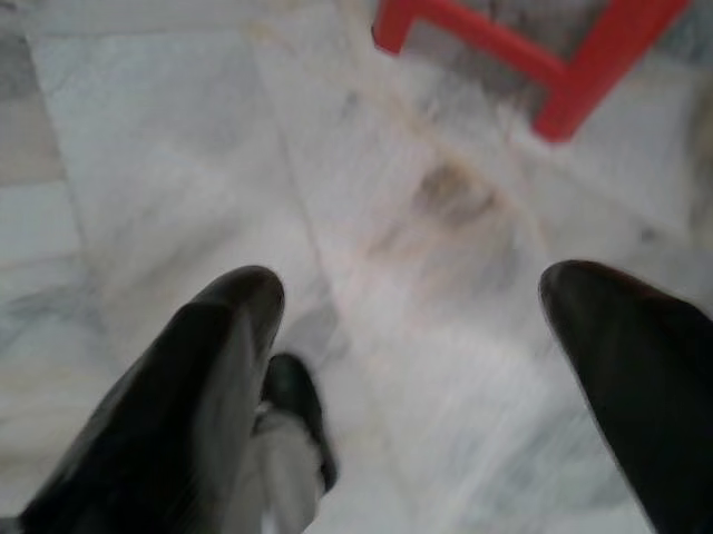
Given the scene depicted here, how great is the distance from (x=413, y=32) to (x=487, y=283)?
0.395 metres

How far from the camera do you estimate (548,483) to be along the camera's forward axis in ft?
2.036

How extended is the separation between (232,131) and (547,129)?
46.0 centimetres

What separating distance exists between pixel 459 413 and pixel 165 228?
1.638ft

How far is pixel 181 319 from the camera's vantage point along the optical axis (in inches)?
2.79

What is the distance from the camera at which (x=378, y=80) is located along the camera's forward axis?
0.679 meters

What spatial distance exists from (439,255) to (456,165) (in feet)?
0.450

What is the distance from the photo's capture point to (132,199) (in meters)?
0.663

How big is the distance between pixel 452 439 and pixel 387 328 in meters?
0.179

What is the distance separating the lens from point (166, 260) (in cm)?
65.4

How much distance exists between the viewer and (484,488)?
62.0cm

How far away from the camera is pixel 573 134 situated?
0.645 meters

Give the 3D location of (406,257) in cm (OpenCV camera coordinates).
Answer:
(7.2, -0.6, 65.5)

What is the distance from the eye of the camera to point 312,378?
2.081 ft

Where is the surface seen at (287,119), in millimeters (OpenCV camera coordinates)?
(-103, -214, 675)

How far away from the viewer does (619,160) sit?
2.188 feet

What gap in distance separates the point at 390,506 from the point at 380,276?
32.0 cm

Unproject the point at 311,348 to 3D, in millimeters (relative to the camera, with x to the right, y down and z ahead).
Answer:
(-64, 124, 642)
